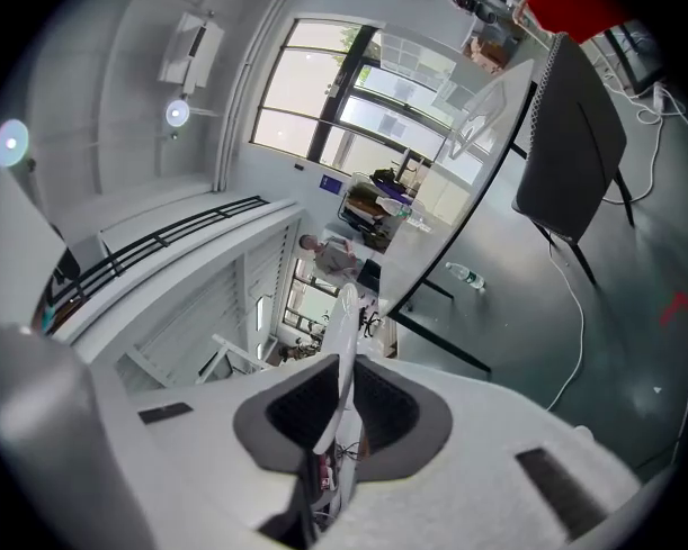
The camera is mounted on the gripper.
Query: what depth is the spot at pixel column 330, row 207 at
Measure in metres.
Result: 3.81 meters
Query: Guess how far the spot at pixel column 307, row 269 is from the lens. Measure in metres.
Result: 5.32 meters
Query: How far back from the lens is the spot at pixel column 238, row 195? Measure in metres.
Result: 3.87 meters
Query: Between the spot at pixel column 488, row 203 and the spot at pixel column 454, row 199, which is further from where the shot was taken?
Result: The spot at pixel column 488, row 203
Query: Depth reading at the spot at pixel column 467, row 316? Measure in metres.
Result: 1.09 meters
Query: Estimate the distance that separates the spot at pixel column 454, row 199 and the spot at pixel column 467, row 316. Measure in metres.
Result: 0.98 meters
